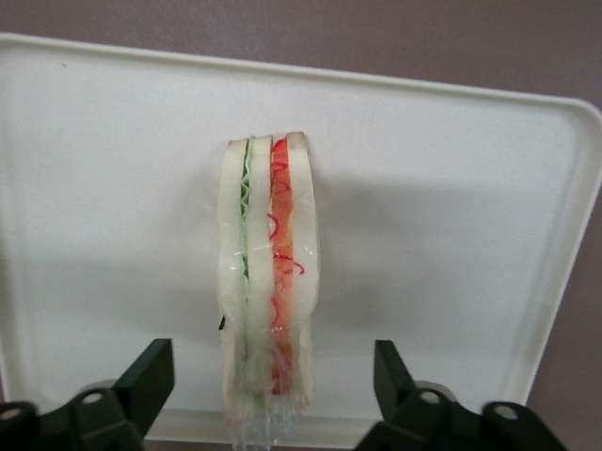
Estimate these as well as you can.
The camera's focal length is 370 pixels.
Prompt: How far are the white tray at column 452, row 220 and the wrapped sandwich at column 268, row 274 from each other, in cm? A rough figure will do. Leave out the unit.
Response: 14

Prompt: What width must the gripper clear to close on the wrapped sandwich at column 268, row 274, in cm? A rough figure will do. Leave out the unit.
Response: 4

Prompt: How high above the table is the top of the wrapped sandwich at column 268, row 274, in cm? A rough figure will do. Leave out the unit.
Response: 10

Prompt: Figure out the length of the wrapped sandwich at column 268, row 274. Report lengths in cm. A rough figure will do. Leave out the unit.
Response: 14

